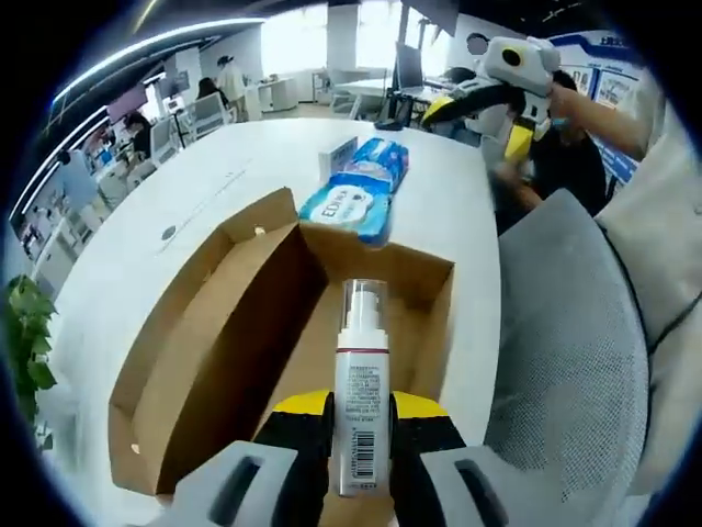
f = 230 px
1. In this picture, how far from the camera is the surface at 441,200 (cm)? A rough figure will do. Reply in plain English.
Roughly 40 centimetres.
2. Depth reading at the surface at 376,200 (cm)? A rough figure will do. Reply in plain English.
The depth is 33 centimetres.
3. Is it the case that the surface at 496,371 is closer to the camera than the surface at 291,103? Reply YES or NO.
YES.
